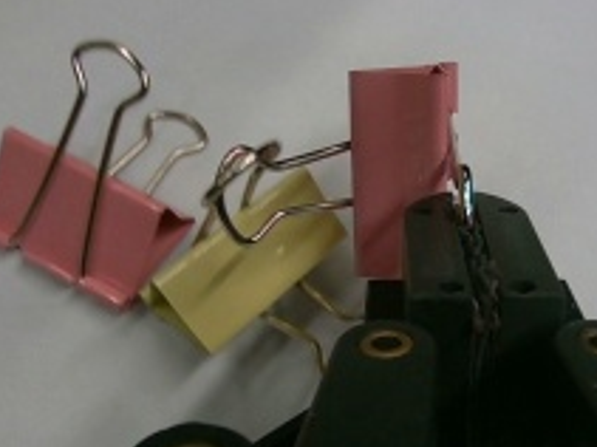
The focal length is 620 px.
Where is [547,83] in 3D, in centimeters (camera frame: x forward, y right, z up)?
(19.6, 8.3, 4.7)

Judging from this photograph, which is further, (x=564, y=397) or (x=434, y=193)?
(x=434, y=193)

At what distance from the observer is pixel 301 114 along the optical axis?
0.601 feet

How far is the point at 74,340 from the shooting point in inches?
5.82

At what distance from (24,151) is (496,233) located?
0.353 feet

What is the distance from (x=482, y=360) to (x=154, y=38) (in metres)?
0.15

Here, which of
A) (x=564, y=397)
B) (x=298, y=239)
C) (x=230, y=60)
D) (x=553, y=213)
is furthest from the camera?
(x=230, y=60)

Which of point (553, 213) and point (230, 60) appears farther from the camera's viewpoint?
point (230, 60)

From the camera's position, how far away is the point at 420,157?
0.11m

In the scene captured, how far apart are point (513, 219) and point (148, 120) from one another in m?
0.11

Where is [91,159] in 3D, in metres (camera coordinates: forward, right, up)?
(0.172, -0.053, 0.017)

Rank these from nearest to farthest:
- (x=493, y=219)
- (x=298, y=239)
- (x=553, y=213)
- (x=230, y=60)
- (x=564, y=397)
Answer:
(x=564, y=397)
(x=493, y=219)
(x=298, y=239)
(x=553, y=213)
(x=230, y=60)

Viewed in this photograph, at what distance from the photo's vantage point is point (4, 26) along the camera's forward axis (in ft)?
0.63

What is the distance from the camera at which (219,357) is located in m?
0.15

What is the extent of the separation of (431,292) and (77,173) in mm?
94

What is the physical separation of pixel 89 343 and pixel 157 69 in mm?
83

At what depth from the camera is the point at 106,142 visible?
17.2cm

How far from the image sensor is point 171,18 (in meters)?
0.20

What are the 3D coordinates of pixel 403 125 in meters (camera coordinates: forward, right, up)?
(0.104, 0.018, 0.017)

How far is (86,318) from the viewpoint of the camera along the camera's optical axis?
15.0 cm

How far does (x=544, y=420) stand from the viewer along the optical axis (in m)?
0.07

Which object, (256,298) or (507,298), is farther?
(256,298)
